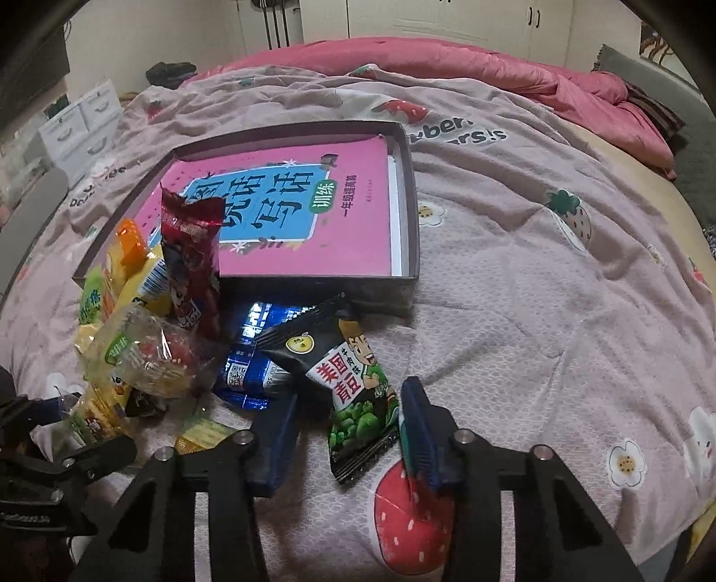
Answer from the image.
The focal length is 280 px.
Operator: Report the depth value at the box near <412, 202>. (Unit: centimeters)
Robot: 17.5 cm
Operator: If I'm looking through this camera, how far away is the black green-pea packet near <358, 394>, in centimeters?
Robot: 11.0 cm
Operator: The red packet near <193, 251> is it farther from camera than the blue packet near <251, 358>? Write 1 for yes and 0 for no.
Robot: 0
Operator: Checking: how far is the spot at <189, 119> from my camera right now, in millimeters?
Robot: 337 mm
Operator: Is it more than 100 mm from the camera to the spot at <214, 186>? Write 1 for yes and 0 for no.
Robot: 1
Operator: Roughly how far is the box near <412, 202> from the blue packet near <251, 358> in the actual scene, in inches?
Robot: 5.6 in
